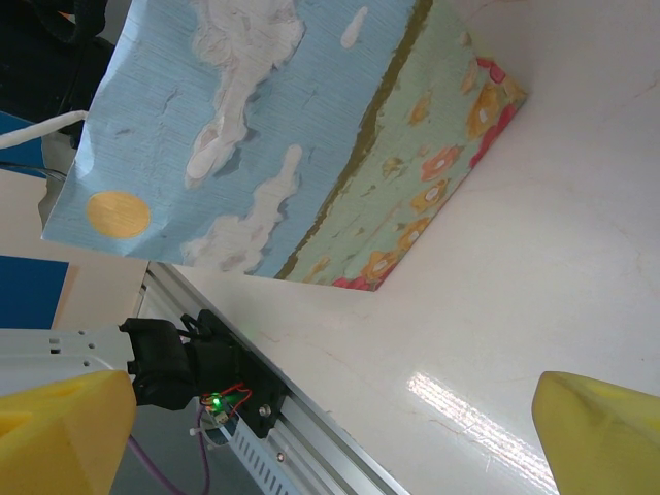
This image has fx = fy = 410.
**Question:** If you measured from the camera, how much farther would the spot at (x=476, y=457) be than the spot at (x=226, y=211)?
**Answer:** 74 millimeters

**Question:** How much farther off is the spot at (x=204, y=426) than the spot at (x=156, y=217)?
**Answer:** 314 millimeters

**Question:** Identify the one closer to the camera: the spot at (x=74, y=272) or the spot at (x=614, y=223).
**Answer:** the spot at (x=614, y=223)

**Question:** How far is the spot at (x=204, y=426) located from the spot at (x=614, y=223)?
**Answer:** 503 millimeters

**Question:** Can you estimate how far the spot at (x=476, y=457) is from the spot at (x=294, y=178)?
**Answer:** 245 millimeters

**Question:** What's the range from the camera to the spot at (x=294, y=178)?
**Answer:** 233 millimeters

